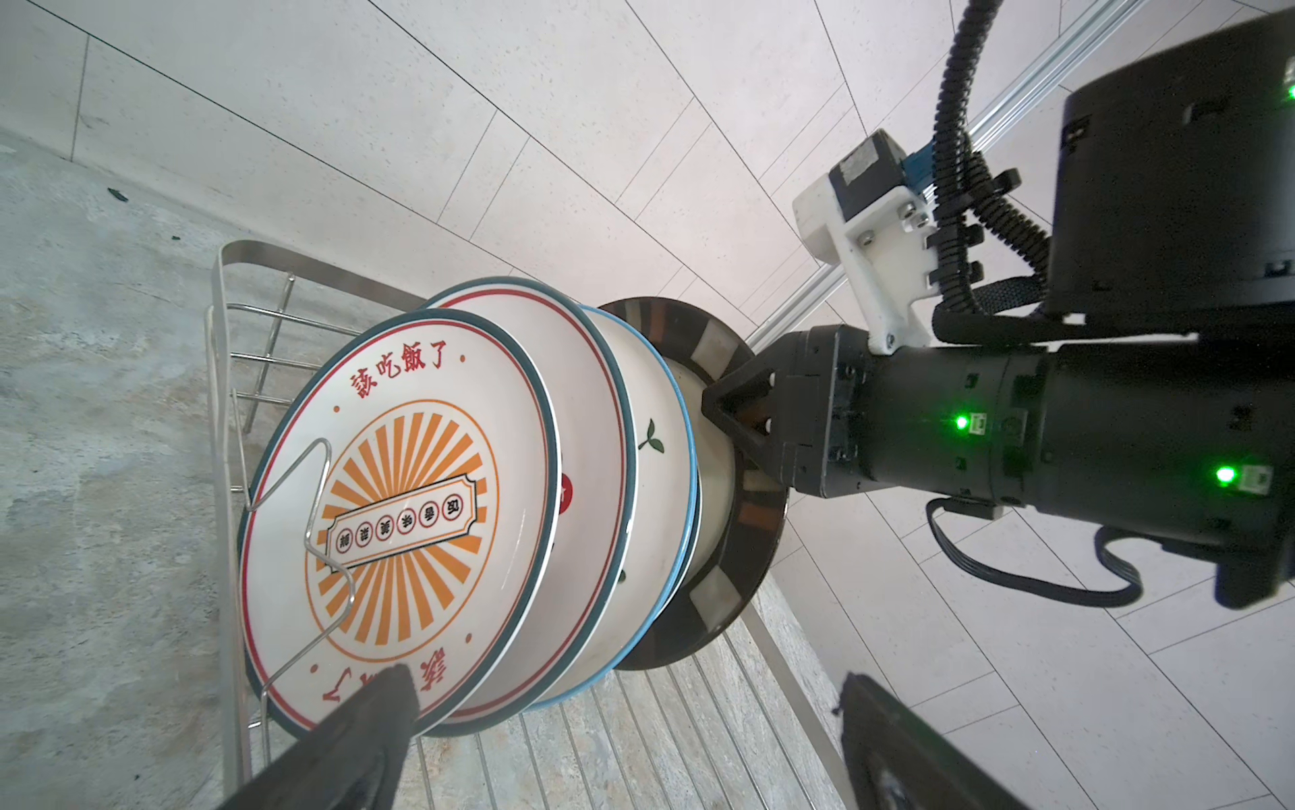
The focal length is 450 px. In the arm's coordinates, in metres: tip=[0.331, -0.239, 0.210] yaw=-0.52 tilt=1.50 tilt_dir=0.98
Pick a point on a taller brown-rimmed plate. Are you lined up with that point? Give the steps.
Taller brown-rimmed plate: pixel (742, 560)
Where the gripper would land, going straight down: below the picture
Offset right in the picture: about 0.115 m
Offset up in the picture: about 0.123 m
Picture right, in the arm's axes = (cos(yaw), sin(yaw)) = (cos(-0.52), sin(-0.52)) = (0.868, -0.497)
Picture up, in the arm's axes = (-sin(yaw), cos(yaw)) = (0.497, 0.868)
Move = offset right * picture right + offset up * picture up = 0.115 * (0.868, -0.497) + 0.123 * (0.497, 0.868) = (0.161, 0.050) m
Goal = tip + move = (0.331, -0.239) + (0.161, 0.050) = (0.492, -0.189) m
Length of the move = sqrt(0.161^2 + 0.050^2) = 0.169 m
Lined up (within 0.02 m)? 0.169 >= 0.02, so no
